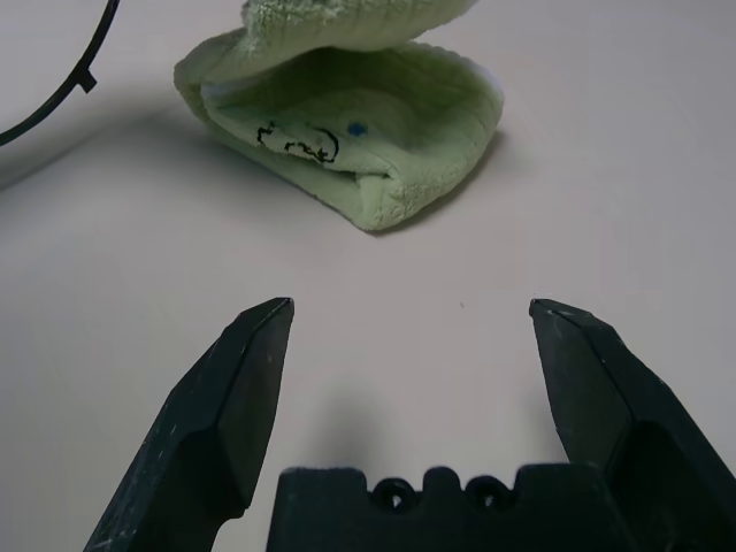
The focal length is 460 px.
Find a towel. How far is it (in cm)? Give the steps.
Location: (376, 120)
Endpoints: (197, 115), (500, 115)
Size in the image = 500 - 197 = 303 px
Actual size ≈ 18.0 cm
Distance from the camera = focal length × actual size / size in the image = 460 × 18.0 / 303 = 27.3 cm
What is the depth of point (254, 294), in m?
0.208
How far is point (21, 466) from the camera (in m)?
0.156
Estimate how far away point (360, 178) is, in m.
0.236
